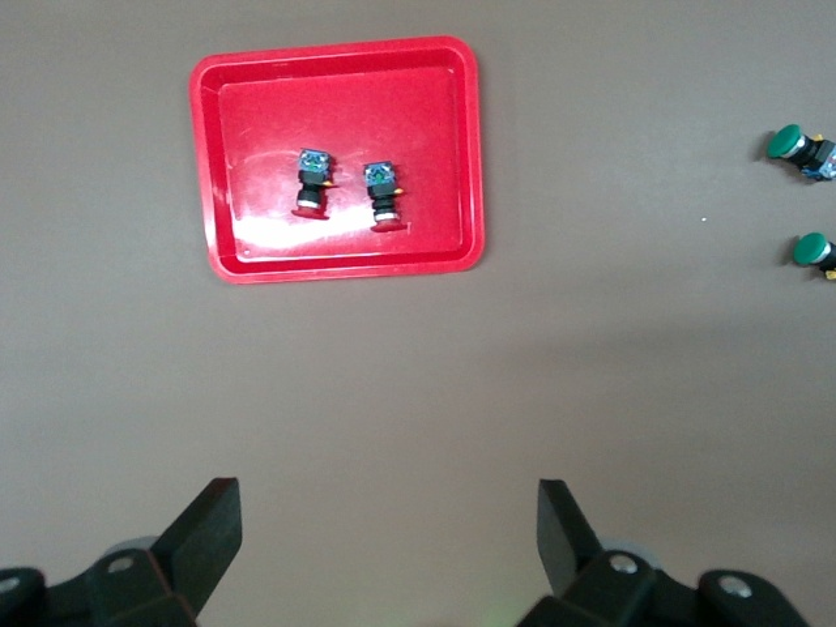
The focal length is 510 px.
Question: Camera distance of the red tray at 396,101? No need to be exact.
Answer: 602 millimeters

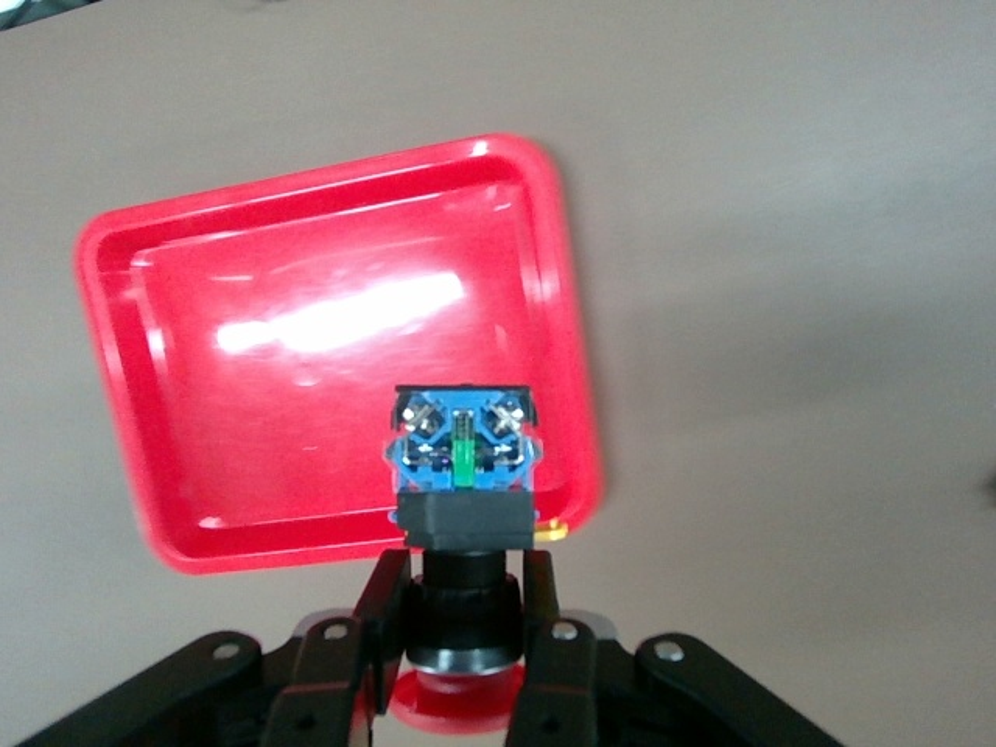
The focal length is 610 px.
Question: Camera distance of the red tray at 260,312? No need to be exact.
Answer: 432 millimeters

